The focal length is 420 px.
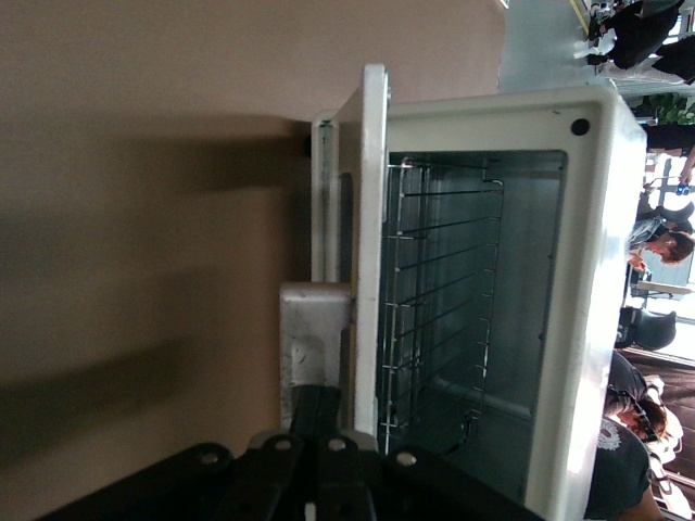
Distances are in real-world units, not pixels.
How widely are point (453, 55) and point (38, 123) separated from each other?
1.479ft

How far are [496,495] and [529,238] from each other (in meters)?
0.39

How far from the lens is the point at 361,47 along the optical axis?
361 millimetres

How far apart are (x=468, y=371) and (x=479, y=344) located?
0.125 ft

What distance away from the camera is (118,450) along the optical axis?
0.776ft

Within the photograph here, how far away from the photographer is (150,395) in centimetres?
24.7

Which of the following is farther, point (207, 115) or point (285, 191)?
point (285, 191)

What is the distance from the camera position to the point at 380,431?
40.7 cm

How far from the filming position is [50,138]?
19.1 centimetres

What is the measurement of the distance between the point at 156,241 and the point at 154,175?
37 millimetres

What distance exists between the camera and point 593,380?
0.842 feet

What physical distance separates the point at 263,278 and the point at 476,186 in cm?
26.3

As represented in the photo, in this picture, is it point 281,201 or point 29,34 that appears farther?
point 281,201

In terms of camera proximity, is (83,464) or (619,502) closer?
(83,464)

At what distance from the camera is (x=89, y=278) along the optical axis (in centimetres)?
21.2

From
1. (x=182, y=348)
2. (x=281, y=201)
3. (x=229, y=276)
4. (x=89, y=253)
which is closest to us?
(x=89, y=253)

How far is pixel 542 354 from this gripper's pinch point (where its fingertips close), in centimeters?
12.1

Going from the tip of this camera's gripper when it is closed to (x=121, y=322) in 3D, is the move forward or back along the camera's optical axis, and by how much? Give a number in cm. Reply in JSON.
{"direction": "forward", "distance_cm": 7.3}

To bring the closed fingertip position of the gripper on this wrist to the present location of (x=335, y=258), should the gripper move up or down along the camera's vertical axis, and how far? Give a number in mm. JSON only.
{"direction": "up", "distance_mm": 55}

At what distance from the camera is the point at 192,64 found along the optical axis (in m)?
0.24

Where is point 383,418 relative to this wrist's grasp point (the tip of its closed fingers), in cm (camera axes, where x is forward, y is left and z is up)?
(25.5, -4.1, -10.1)

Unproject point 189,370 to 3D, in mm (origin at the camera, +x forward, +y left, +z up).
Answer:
(268, 105, -70)

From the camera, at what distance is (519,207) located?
1.441ft

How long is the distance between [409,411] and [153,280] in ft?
1.02

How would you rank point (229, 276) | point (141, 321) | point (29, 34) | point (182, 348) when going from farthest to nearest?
point (229, 276)
point (182, 348)
point (141, 321)
point (29, 34)

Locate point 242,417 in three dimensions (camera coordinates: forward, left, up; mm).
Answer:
(310, 82, -116)

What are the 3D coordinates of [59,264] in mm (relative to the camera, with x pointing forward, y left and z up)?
(200, 142, -1)
